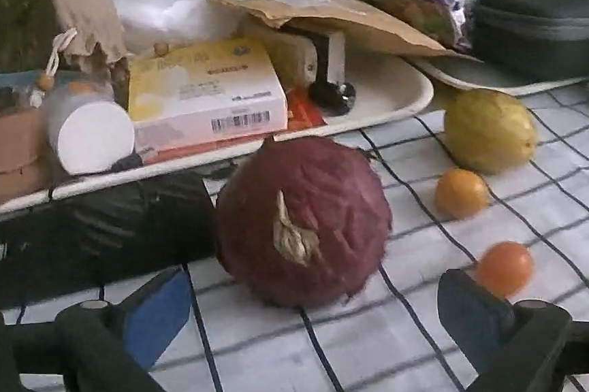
**Taking x as the pixel column, increasing rightward, which object would argmin over x return: the brown paper envelope or the yellow-green fruit near (489, 131)?**
the brown paper envelope

**If a detector's box for the white cylinder near (94, 134) landed squarely on the yellow-green fruit near (489, 131), is the box displaced to the left or right of where it belongs?**
right

**If the photo were rotated 90 degrees clockwise, which would be further right: the brown paper envelope or the white cylinder near (94, 134)?**
the brown paper envelope

**If a zoomed-in crop is centered on the brown paper envelope and I want it on the white cylinder near (94, 134) instead, which way do I slide the crop, right or left?**
left

**Scanning this photo from top to bottom, which do you reach first, the brown paper envelope or the white cylinder near (94, 134)?**
the brown paper envelope

